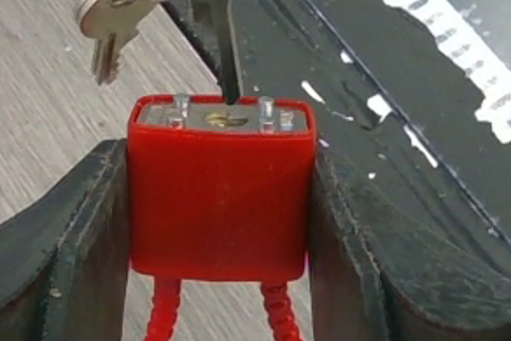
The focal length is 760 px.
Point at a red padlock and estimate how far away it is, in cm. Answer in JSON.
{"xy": [221, 156], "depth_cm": 13.0}
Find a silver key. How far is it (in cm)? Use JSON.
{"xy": [112, 7], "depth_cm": 11.8}
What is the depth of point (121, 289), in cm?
12.6
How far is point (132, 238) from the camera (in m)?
0.136
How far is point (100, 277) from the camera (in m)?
0.105
